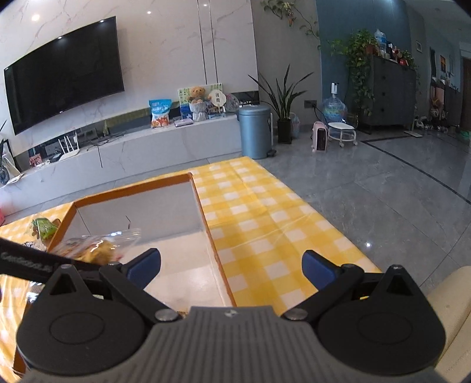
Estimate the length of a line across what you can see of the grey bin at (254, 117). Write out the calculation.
Actual size ≈ 22.6 cm
Edge pixels: (240, 132), (270, 131)
Size in pixels = √((270 − 240)² + (132 − 131)²) = 30 px
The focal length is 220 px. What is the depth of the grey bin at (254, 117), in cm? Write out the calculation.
Depth = focal length × actual size ÷ size in pixels = 220 × 22.6 ÷ 30 = 165.7 cm
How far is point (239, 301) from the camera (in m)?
0.259
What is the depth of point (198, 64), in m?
1.587
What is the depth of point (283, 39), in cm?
164.9
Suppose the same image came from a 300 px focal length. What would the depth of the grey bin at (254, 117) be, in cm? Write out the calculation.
Depth = focal length × actual size ÷ size in pixels = 300 × 22.6 ÷ 30 = 226.0 cm
